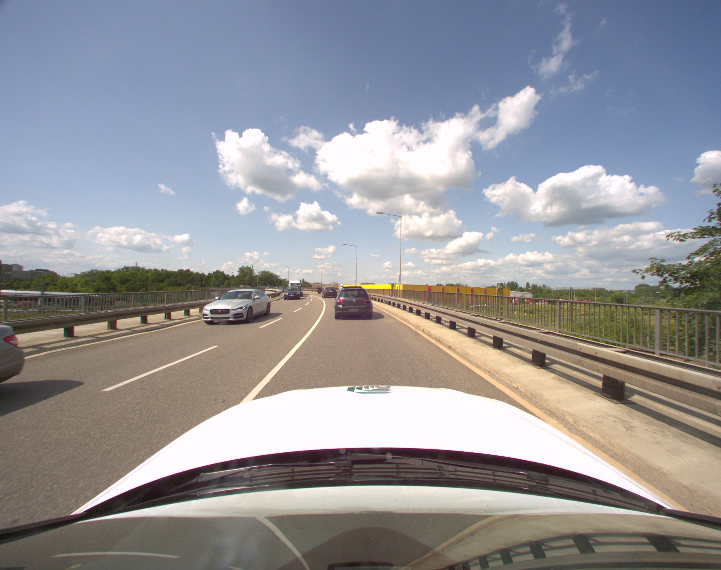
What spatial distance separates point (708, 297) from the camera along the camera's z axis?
7977 millimetres

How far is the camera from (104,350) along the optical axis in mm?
6826

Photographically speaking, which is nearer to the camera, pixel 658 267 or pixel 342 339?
pixel 342 339

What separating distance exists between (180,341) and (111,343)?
6.13 feet

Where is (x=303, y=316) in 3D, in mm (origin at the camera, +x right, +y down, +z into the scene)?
(-3079, 1621, 13454)

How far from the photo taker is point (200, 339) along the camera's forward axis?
7908 mm

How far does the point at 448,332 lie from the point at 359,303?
4.38 metres

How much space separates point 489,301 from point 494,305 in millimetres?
421

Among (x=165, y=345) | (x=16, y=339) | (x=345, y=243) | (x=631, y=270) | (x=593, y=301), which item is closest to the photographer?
(x=16, y=339)

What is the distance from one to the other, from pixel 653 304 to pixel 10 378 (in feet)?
35.4

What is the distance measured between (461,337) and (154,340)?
29.2ft

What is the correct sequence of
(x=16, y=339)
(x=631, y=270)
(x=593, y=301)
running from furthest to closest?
(x=631, y=270) → (x=593, y=301) → (x=16, y=339)

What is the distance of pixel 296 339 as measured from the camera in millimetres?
7528

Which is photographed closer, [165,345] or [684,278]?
[165,345]

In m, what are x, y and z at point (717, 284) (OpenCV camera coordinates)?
(9.68, 0.02, 7.43)

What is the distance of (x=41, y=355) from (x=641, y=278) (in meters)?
15.6

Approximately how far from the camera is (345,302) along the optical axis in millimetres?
11351

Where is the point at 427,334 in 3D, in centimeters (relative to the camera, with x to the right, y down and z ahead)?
(186, 151, 806)

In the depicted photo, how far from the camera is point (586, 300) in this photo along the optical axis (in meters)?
6.82

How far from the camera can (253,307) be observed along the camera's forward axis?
478 inches

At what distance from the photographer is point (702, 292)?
885 cm

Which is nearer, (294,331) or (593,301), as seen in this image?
(593,301)

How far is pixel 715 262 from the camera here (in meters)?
7.51
